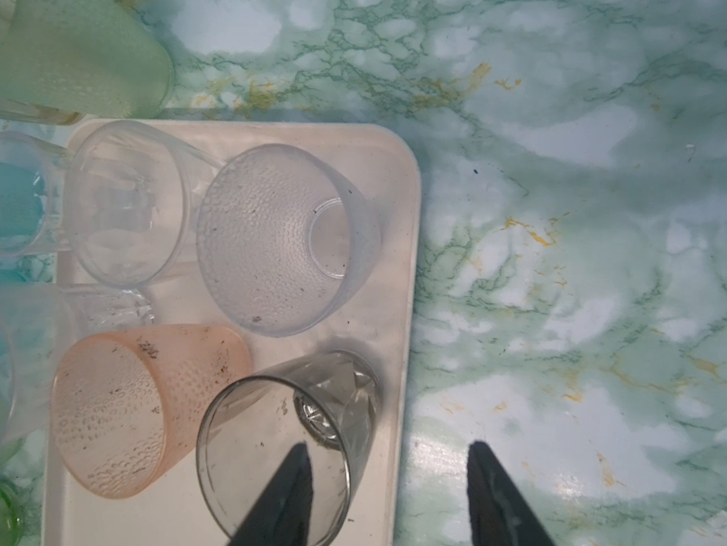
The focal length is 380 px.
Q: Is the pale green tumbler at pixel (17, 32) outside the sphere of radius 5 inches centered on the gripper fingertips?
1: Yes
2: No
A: 1
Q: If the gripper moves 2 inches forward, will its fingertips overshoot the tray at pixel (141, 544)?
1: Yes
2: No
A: 2
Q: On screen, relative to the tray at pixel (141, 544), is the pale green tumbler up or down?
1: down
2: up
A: 2
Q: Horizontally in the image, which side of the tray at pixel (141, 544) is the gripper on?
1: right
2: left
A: 1
